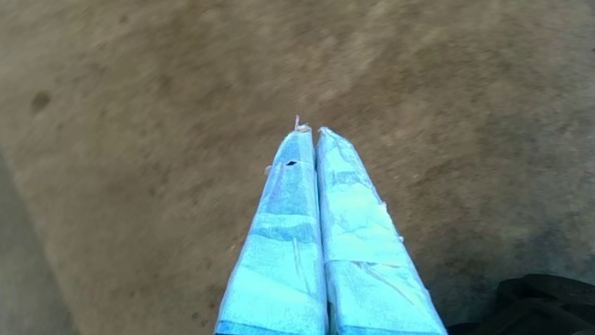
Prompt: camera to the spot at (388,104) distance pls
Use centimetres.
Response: About 55.1 centimetres.

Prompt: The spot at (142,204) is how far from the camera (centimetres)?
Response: About 54.5 centimetres.

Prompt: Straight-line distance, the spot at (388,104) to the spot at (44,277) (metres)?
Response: About 0.474 metres.

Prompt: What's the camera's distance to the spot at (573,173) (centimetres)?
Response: About 57.4 centimetres.

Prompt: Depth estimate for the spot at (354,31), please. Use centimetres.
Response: About 54.0 centimetres.

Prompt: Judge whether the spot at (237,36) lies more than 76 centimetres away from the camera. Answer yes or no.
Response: No.

